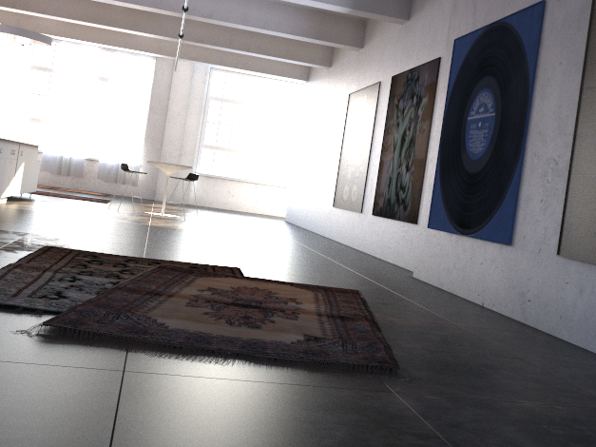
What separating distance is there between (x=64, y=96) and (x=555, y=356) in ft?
63.3

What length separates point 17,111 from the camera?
72.8 ft

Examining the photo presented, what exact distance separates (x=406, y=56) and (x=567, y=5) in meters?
5.53

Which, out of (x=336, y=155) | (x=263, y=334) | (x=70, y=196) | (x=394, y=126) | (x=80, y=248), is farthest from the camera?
(x=70, y=196)

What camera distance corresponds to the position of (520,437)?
122 inches

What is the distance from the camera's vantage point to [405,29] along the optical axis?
1220cm

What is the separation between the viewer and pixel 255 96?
2344 cm

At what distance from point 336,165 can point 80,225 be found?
20.8ft

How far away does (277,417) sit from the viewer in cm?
297

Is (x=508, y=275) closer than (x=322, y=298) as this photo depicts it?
No

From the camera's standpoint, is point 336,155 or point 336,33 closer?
point 336,33

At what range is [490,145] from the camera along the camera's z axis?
303 inches

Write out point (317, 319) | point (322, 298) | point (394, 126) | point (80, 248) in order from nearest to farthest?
point (317, 319), point (322, 298), point (80, 248), point (394, 126)

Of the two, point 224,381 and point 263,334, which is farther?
point 263,334

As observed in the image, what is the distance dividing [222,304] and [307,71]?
15.9 metres

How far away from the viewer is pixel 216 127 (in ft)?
76.5

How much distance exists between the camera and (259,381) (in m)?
3.49

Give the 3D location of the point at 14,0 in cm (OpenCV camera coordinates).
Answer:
(-540, -429, 1674)

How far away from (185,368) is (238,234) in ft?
31.1

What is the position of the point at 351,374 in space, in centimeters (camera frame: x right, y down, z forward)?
(24, 68, 383)

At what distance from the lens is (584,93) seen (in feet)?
19.7

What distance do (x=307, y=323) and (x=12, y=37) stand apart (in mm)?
11465

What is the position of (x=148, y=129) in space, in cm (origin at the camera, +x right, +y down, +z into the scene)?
(-391, -249, 2278)
